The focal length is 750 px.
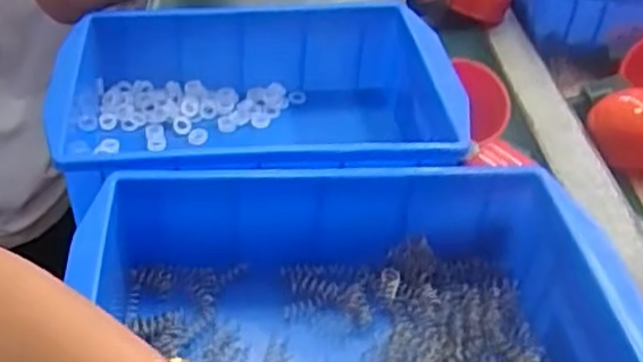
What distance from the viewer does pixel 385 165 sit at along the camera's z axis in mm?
423

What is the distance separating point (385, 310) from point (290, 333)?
55 millimetres

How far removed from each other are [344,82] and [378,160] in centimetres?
19.8

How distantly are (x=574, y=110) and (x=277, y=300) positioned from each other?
11.93 inches

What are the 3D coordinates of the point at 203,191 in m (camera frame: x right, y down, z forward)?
(-0.065, 0.006, 0.409)

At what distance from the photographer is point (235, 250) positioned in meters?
0.436

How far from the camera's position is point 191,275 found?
43.0 centimetres

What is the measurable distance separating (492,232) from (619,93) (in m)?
0.220

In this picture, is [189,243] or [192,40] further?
[192,40]

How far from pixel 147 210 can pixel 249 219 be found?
0.058 m

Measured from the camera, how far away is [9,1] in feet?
2.096

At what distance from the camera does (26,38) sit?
0.665 metres

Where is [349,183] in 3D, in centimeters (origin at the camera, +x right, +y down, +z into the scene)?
(1.4, 0.1, 41.7)

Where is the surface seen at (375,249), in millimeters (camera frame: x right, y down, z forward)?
(29, 39, 447)

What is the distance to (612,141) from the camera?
23.05 inches

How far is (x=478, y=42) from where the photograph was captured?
2.257ft

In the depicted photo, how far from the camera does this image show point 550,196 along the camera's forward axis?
427mm

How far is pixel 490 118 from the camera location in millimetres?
542

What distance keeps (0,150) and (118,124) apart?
0.763 feet
